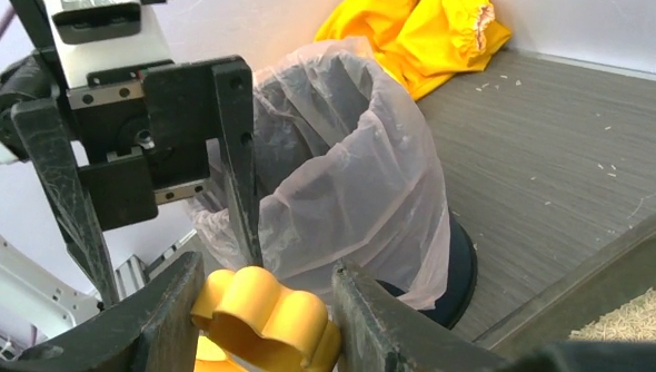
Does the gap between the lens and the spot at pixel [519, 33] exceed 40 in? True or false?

False.

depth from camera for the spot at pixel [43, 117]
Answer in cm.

The estimated depth of the spot at pixel [43, 117] from the camera is 22.9 cm.

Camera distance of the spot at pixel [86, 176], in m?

The estimated depth of the spot at pixel [86, 176] from the camera is 0.268 m.

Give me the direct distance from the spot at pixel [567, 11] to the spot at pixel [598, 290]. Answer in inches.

The actual distance between the spot at pixel [567, 11] and the spot at pixel [598, 290] is close to 16.6 in.

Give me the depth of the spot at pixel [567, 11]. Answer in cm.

From the viewpoint of this photo, the spot at pixel [567, 11] is 69.1 cm away.

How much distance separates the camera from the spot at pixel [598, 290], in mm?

The distance from the camera to the spot at pixel [598, 290] is 439 mm.

